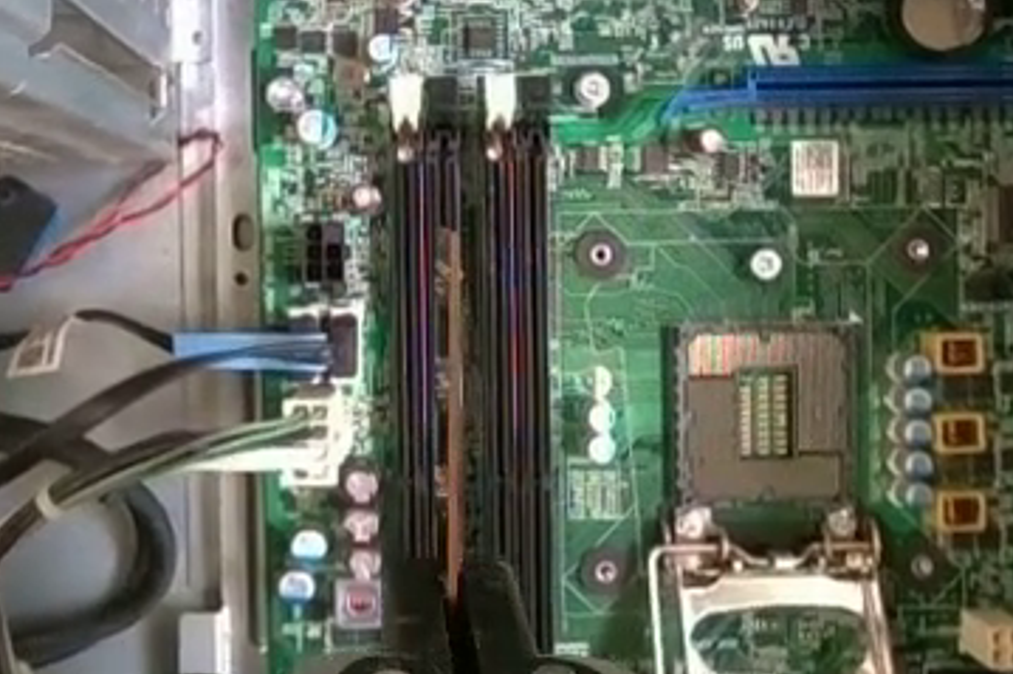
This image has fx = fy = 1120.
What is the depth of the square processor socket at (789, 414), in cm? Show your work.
True size ≈ 4.2 cm
Edge pixels: (678, 414), (853, 414)
Size in pixels = 853 − 678 = 175 px
Distance = focal length × true size ÷ size in pixels = 1120 × 4.2 ÷ 175 = 26.9 cm
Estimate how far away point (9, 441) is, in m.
0.239
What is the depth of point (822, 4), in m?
0.263
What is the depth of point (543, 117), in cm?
24.9
